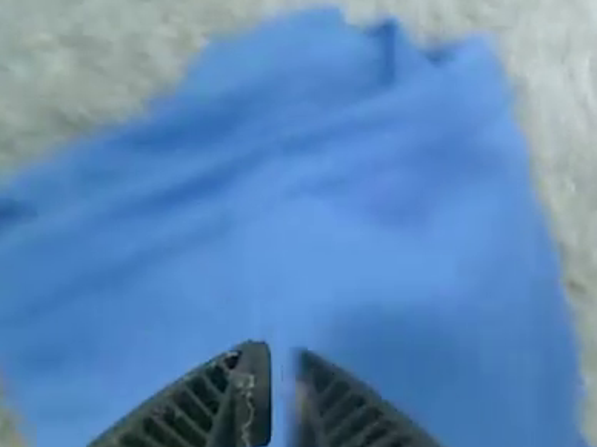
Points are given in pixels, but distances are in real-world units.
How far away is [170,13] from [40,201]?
0.210 ft

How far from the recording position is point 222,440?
0.360 ft

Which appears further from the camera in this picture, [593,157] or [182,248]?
[593,157]

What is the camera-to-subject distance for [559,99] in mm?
218

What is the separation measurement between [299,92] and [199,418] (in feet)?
0.375

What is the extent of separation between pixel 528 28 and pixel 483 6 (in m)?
0.016

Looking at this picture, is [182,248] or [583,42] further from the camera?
[583,42]

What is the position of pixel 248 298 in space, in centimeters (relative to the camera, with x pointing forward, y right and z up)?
(19.2, -1.4, -2.1)

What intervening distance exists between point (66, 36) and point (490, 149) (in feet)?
0.411

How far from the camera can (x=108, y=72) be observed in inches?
7.82

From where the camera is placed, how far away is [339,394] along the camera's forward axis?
4.76 inches

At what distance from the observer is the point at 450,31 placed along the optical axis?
212 millimetres

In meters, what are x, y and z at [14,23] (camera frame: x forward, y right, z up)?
(0.195, -0.077, 0.054)

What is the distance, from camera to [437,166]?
0.205 metres

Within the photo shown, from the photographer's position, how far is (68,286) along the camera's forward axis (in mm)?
192

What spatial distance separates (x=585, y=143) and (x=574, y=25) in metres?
0.037

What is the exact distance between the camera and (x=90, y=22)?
0.647 feet

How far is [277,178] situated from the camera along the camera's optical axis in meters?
0.202

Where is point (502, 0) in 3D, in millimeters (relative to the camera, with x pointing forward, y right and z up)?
(213, 62, 68)

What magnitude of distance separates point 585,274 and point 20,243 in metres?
0.173
